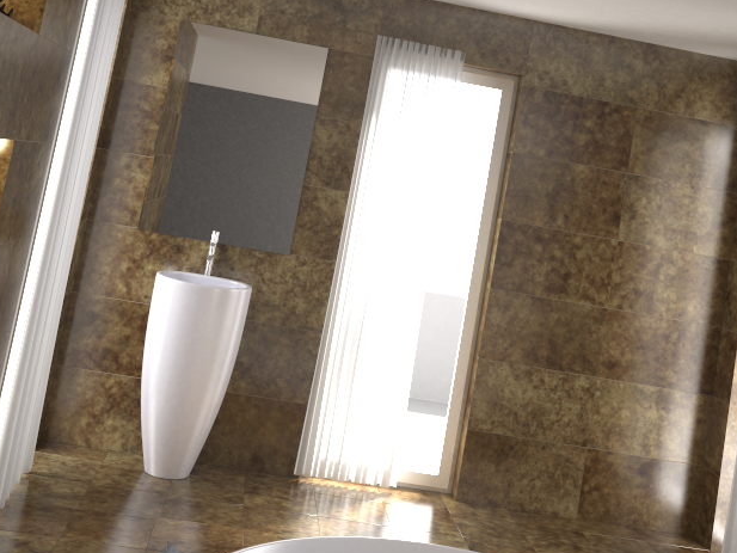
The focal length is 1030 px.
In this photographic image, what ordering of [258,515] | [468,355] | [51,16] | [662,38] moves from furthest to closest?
[468,355], [662,38], [258,515], [51,16]

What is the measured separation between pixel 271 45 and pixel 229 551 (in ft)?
8.05

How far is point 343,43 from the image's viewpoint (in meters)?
5.26

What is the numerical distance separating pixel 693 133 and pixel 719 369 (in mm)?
1241

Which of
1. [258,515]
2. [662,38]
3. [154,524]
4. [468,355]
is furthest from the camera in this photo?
[468,355]

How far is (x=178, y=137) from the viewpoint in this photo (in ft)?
17.1

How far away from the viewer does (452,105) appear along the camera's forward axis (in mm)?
5336

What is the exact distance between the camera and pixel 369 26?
5.26m

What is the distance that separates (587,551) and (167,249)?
2.46 meters

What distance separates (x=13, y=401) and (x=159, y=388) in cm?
85

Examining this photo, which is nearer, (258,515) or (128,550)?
(128,550)

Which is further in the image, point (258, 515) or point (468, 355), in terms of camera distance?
point (468, 355)

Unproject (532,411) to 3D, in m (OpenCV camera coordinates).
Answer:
(0.84, 0.67, 5.55)

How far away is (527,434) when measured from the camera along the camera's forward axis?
18.2 feet

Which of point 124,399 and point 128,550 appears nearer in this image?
point 128,550

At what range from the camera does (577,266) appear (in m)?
5.49

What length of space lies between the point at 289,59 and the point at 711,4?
2.12 meters

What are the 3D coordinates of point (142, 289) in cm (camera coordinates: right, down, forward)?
(-112, 5, 530)

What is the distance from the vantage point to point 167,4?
5.15m

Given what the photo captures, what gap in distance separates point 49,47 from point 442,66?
2306mm

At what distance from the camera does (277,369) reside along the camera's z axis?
5401mm

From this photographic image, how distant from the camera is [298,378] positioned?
5416mm

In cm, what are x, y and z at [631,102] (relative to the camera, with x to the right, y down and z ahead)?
(141, -92, 543)
